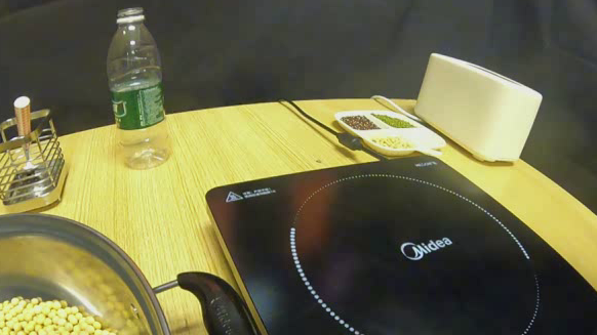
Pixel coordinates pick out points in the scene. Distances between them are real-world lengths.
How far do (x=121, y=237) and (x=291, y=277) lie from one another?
185 mm

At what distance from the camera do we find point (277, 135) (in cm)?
49.7

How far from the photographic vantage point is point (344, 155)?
0.46 metres

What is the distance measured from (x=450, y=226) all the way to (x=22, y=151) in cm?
45.1

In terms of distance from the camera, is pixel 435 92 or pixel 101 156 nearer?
pixel 101 156

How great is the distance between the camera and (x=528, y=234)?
24.9cm

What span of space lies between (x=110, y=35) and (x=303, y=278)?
60.4 centimetres

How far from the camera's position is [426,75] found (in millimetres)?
572

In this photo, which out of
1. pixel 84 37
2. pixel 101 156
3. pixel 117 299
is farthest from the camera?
pixel 84 37

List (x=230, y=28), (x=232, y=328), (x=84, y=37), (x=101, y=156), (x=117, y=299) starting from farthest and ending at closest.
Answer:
1. (x=230, y=28)
2. (x=84, y=37)
3. (x=101, y=156)
4. (x=117, y=299)
5. (x=232, y=328)

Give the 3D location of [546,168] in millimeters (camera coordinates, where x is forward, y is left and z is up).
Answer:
(800, -756, 48)

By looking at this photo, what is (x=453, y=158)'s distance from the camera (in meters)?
0.48

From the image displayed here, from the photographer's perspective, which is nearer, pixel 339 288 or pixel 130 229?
pixel 339 288

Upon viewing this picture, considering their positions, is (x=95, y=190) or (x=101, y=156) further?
(x=101, y=156)

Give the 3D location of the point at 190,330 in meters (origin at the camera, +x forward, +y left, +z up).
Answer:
(0.191, 0.075, -0.126)

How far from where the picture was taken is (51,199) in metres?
0.30

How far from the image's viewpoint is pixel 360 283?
184 millimetres

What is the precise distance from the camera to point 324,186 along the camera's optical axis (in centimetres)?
27.6

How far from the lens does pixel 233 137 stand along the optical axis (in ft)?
1.57

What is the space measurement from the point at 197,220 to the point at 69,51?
498 millimetres

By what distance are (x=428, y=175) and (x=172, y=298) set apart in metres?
0.27

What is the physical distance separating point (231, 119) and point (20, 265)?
1.400 feet

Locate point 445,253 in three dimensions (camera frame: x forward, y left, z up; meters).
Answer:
(0.216, -0.109, -0.066)
